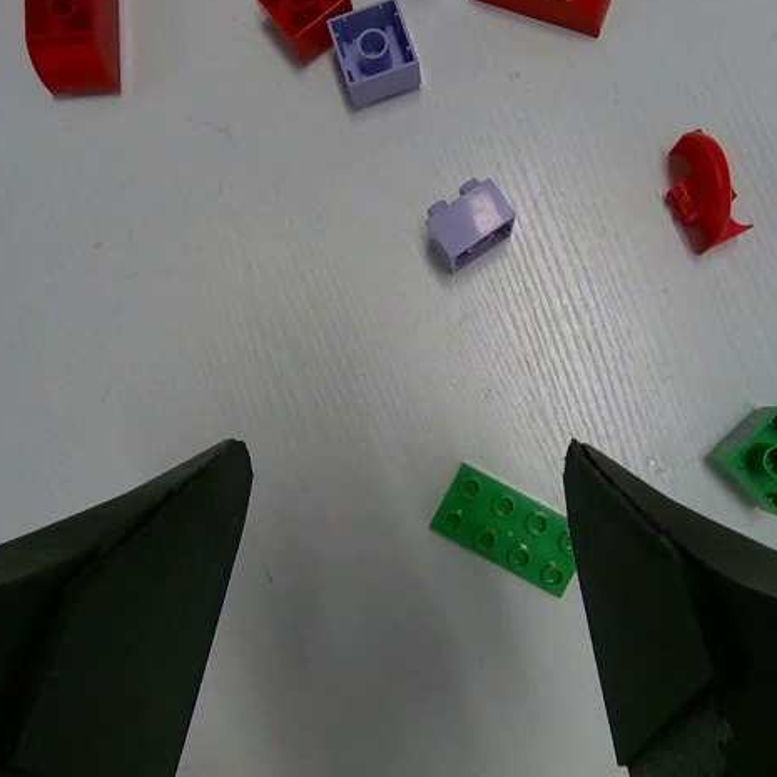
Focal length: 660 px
Could you estimate how far the purple lego at (x=371, y=40) is from the camera?
=> It's 28.3 cm away.
The small red lego at (x=702, y=196) — how far ahead of the fingertips along the approach axis?
=> Still 15.1 cm.
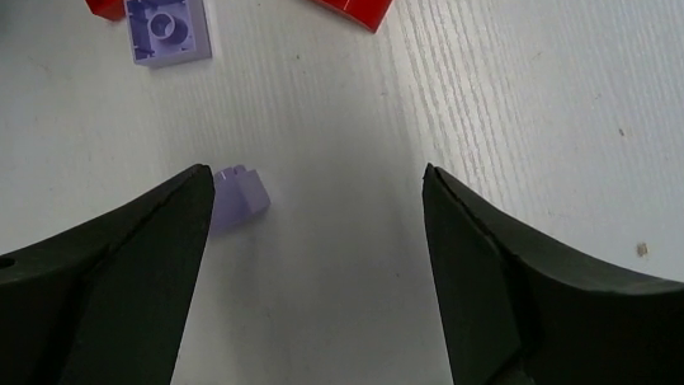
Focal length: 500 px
Could you estimate how far the purple lego at (x=166, y=20) is from the camera?
=> It's 23.7 cm away.
